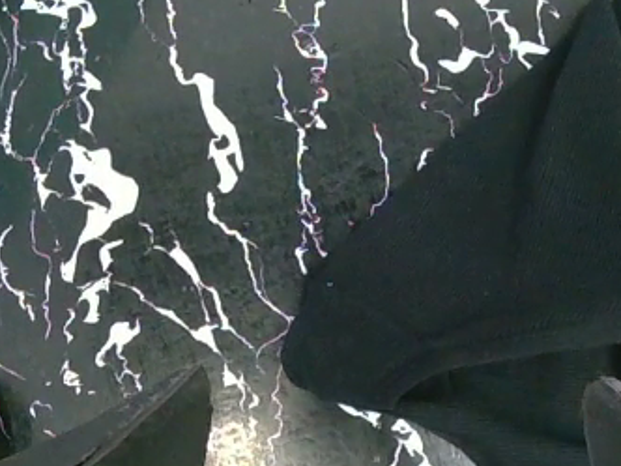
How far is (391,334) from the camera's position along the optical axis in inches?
11.54

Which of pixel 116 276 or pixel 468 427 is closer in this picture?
pixel 468 427

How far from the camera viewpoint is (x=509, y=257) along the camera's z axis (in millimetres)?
292

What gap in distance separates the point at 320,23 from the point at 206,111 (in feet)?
0.204

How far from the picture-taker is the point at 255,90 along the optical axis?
32.2 cm

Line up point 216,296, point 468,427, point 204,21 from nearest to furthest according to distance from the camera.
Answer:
point 468,427 → point 216,296 → point 204,21

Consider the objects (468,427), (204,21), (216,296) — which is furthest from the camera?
(204,21)

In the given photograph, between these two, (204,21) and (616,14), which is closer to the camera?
(616,14)

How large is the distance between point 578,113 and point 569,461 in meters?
0.144

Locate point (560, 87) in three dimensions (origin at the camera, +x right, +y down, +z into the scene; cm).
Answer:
(10.6, -6.2, 30.4)

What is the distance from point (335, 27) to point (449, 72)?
0.053m

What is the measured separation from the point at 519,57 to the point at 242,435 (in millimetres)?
200

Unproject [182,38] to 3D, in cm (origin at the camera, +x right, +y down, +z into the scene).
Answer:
(-5.3, -8.2, 32.8)

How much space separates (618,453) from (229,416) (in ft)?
0.663

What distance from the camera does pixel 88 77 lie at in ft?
1.074

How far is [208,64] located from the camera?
32.5cm

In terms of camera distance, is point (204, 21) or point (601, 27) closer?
point (601, 27)

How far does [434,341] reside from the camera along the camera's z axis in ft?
0.944

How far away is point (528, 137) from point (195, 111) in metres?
0.141

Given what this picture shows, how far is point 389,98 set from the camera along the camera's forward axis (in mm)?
317

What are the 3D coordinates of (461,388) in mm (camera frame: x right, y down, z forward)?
(62, 64, 291)

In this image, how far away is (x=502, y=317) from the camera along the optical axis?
0.285 metres

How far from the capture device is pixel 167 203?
0.316 m
